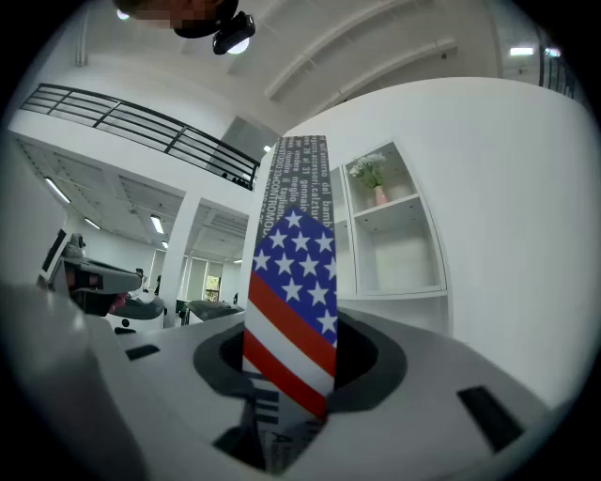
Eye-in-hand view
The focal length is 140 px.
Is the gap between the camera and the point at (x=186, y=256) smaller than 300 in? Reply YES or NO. YES
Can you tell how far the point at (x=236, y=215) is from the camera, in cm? roughly 214.1 cm
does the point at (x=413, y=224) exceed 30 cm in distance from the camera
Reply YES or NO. YES
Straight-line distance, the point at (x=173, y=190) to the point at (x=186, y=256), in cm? roughly 531.0 cm
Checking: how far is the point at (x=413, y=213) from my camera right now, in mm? roughly 483 mm
